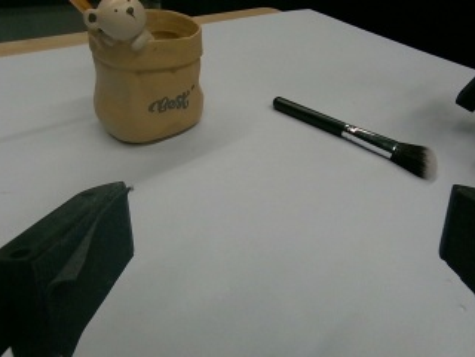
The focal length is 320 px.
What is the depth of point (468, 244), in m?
0.081
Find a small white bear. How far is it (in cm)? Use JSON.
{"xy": [116, 18], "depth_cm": 18.2}
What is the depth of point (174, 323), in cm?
15.0
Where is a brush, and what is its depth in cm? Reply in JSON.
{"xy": [411, 156], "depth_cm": 25.5}
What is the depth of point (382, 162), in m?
0.267
